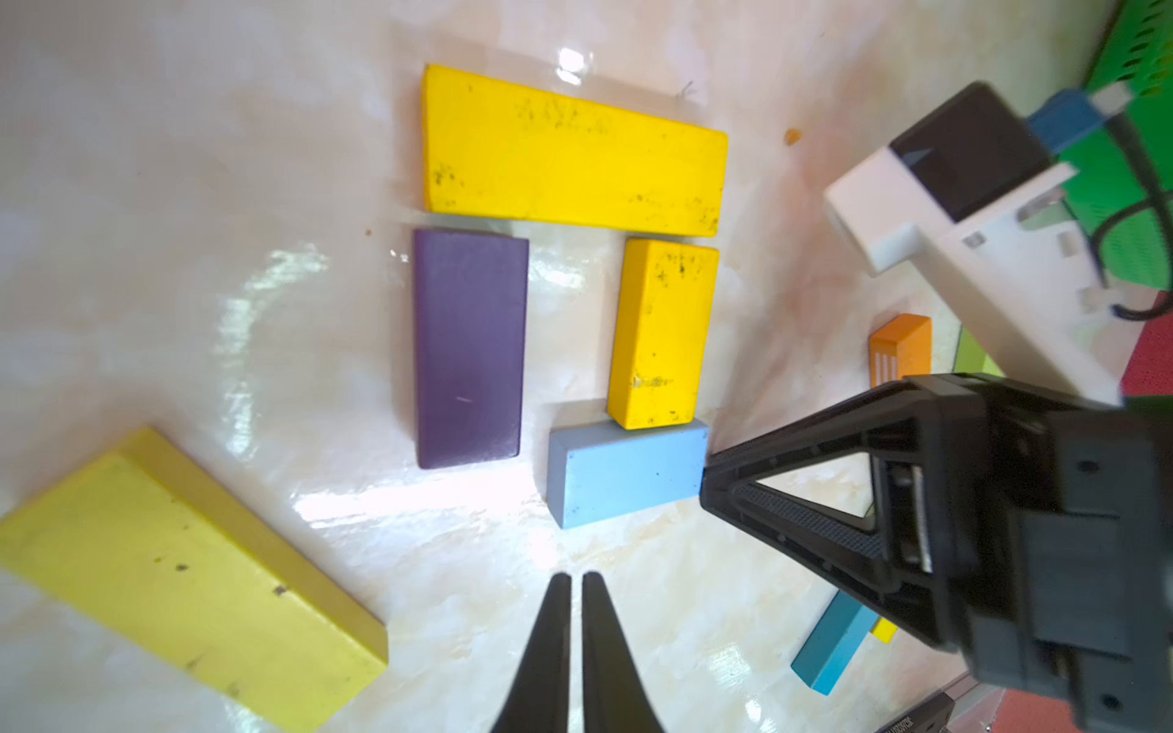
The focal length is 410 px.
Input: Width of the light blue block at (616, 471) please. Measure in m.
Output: approx. 0.030 metres
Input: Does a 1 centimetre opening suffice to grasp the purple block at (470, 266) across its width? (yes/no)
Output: no
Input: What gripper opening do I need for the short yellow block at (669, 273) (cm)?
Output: approx. 3.2 centimetres
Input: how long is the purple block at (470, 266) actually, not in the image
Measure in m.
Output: approx. 0.059 metres
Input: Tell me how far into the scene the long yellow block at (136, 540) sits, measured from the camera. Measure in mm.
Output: approx. 92 millimetres
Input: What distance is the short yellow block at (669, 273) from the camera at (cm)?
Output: approx. 13.2 centimetres
